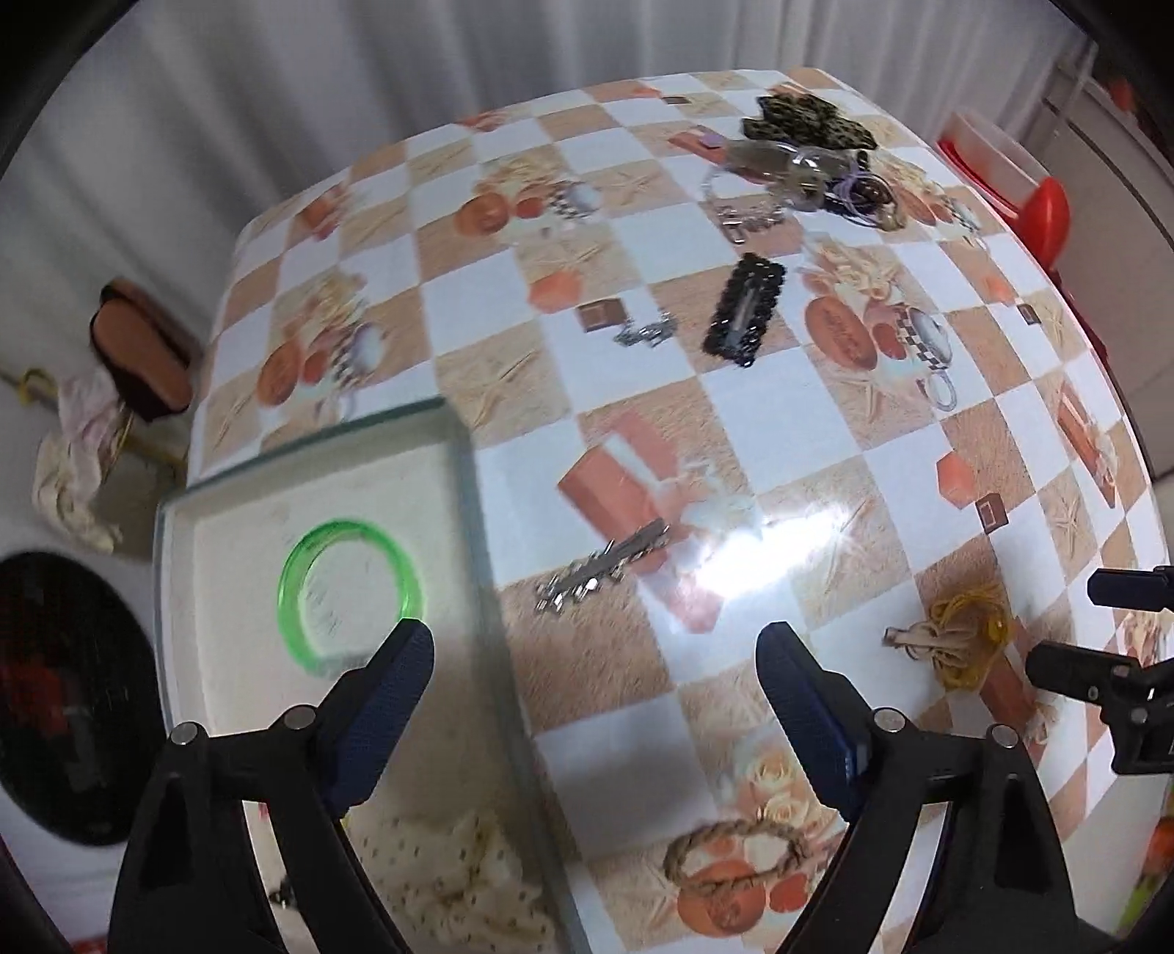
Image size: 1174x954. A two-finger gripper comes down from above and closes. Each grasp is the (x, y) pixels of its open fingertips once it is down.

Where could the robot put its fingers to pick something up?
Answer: [[322, 514], [336, 564]]

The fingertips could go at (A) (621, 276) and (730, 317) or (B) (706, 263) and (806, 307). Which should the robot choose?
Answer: B

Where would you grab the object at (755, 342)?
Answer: [[704, 288], [790, 321]]

